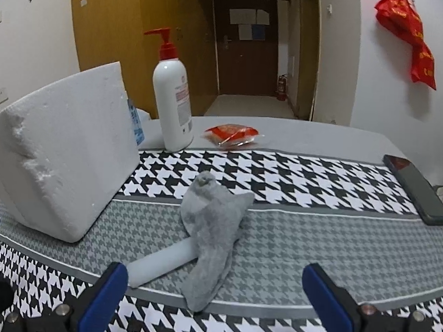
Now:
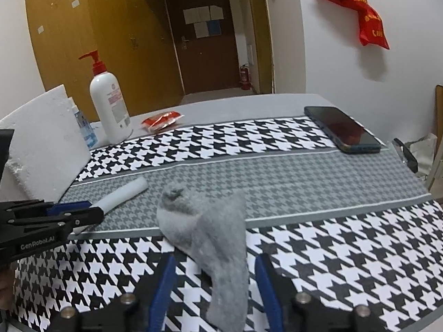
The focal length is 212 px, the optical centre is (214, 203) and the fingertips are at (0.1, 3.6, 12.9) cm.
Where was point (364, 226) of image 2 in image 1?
[427, 315]
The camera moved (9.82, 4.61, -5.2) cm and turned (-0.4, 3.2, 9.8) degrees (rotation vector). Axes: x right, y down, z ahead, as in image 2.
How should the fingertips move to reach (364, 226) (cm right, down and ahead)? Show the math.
Same point in image 1: (427, 315)
Lens distortion: too large to triangulate
Depth by eye ≈ 15.9 cm
Right of the camera ≈ 13.9 cm
Down from the camera ≈ 2.1 cm
Offset = (right, down, depth) − fingertips = (13.9, 2.1, 15.9) − (0.1, 3.6, 12.9) = (13.8, -1.5, 3.0) cm
Between the fingers? no
